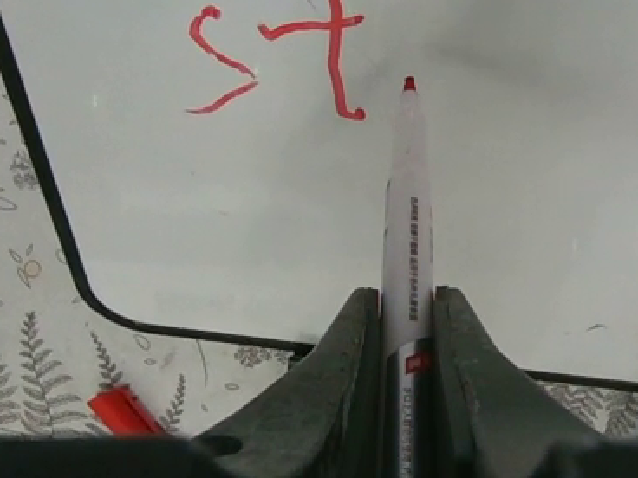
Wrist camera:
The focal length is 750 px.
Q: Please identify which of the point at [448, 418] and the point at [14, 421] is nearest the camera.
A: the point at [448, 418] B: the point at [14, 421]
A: A
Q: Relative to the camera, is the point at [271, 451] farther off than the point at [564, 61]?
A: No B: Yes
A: A
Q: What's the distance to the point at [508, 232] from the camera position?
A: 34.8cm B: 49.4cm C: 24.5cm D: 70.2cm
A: C
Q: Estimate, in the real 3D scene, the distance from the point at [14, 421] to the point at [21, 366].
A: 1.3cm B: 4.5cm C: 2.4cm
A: C
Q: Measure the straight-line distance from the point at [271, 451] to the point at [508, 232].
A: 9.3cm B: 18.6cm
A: B
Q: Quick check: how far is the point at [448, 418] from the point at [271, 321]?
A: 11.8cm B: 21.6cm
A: B
